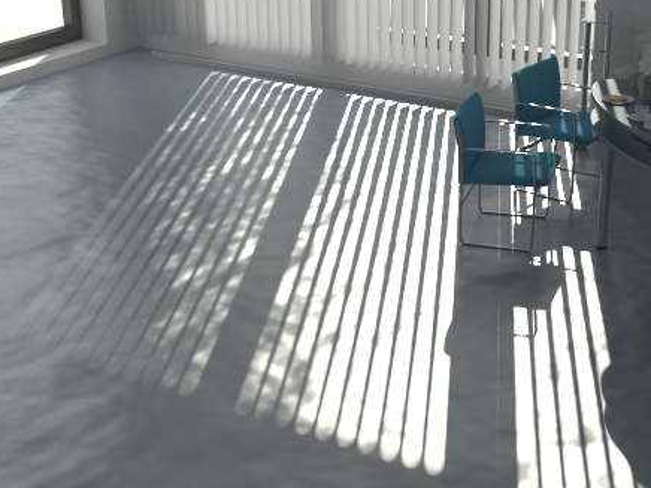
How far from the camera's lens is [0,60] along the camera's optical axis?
1037 cm

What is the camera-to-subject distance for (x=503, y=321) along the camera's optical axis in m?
6.19

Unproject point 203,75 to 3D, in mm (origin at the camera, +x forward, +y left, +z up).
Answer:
(10368, 938, 1308)

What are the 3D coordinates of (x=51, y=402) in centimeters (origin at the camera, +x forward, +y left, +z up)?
(558, 113, -66)

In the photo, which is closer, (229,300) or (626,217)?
(229,300)

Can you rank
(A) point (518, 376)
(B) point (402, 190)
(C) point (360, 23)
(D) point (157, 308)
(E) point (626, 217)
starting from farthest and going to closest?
(C) point (360, 23)
(B) point (402, 190)
(E) point (626, 217)
(D) point (157, 308)
(A) point (518, 376)

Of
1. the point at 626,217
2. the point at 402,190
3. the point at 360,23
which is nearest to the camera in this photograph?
the point at 626,217

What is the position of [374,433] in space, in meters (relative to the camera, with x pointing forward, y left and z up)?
(5.27, -0.20, -0.76)

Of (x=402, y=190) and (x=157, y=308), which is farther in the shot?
(x=402, y=190)

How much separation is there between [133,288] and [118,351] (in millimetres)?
687

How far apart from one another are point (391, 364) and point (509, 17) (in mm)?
4069

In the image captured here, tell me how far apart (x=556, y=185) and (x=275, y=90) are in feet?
9.20

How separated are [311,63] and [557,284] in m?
4.27

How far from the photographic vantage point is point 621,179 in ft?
26.2

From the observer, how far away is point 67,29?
10.9 m

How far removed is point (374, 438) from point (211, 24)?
6019 millimetres

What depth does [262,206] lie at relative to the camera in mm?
7672

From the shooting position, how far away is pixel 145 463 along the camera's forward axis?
5.12 metres

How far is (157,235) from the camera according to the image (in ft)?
23.9

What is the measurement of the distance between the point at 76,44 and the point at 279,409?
6187mm

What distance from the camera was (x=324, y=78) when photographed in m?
10.2

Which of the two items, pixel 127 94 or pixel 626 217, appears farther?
pixel 127 94

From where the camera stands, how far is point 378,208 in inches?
300
